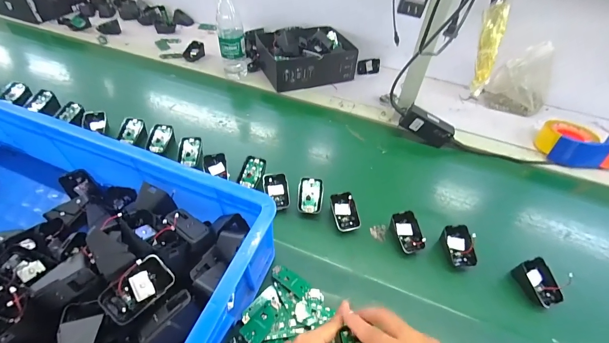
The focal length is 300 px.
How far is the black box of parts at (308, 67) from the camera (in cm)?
86.5
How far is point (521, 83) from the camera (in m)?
0.714
